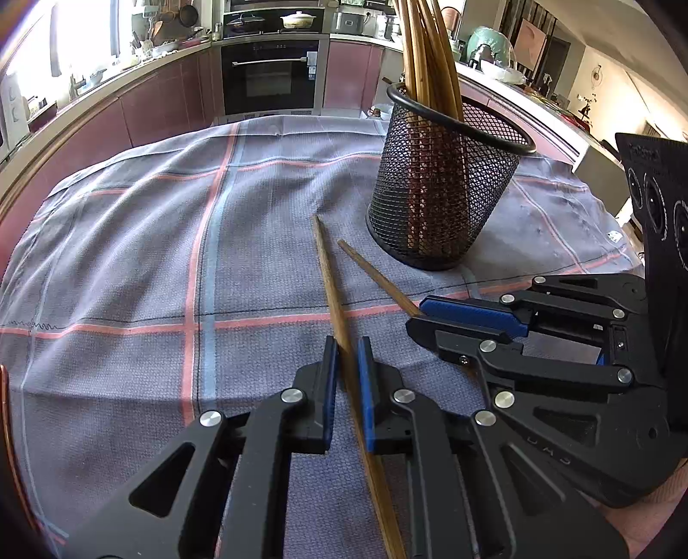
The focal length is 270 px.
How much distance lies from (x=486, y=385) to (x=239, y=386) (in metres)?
0.11

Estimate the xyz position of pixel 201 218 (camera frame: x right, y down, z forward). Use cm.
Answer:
(-10.3, -4.3, 16.6)

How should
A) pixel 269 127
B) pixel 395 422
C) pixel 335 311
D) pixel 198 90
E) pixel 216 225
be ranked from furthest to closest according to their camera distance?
pixel 198 90 → pixel 269 127 → pixel 216 225 → pixel 335 311 → pixel 395 422

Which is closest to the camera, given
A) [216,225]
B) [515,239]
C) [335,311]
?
[335,311]

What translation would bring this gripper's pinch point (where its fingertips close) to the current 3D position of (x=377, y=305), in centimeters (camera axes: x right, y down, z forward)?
(1.8, -2.0, 1.6)

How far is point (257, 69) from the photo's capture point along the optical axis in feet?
4.89

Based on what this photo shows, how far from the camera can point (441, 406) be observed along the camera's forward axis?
0.381 ft

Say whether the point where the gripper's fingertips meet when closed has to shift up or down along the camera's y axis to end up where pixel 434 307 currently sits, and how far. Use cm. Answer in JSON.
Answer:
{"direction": "up", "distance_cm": 1.9}

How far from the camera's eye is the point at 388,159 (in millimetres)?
139

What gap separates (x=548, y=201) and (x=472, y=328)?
28.8 centimetres

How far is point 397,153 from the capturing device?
0.13 meters

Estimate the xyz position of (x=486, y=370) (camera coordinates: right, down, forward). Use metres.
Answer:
(0.054, 0.035, 0.087)

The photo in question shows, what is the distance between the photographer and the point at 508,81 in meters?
0.64

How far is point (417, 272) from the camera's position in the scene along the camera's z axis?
0.16 m

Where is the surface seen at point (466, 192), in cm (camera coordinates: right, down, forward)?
(6.2, -4.4, 12.1)

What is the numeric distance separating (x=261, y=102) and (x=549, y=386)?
237.7 cm

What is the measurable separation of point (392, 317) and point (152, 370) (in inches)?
5.31

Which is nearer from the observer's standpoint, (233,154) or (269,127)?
(233,154)

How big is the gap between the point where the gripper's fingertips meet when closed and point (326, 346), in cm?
2.1

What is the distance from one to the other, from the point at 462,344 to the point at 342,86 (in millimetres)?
2314

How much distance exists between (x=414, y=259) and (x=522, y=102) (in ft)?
2.60

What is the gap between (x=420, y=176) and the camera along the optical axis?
12.5cm

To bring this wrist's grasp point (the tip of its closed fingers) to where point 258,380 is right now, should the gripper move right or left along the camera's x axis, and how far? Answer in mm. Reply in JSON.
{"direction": "left", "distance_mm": 41}

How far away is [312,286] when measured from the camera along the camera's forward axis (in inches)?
5.86

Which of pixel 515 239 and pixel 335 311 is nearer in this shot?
pixel 335 311

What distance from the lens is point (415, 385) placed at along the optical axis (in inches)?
4.79
